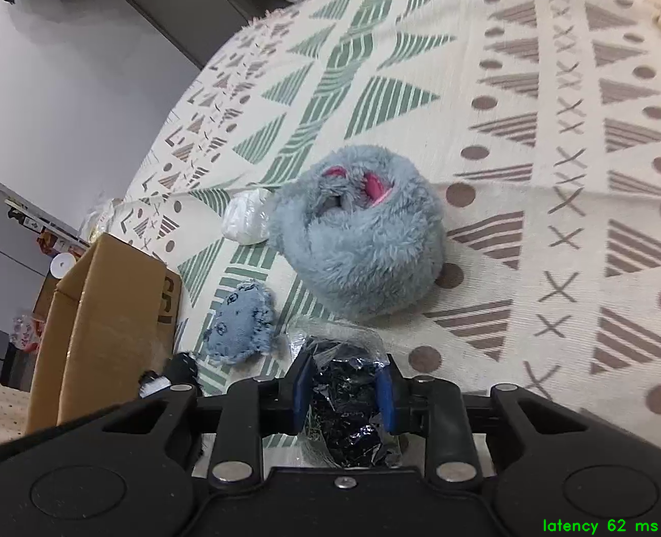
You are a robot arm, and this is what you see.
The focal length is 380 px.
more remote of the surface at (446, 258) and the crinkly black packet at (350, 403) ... The surface at (446, 258)
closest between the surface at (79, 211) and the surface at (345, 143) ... The surface at (345, 143)
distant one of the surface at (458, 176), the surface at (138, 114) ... The surface at (138, 114)
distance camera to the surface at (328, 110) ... 34.0 centimeters
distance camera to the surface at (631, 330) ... 12.9 centimeters
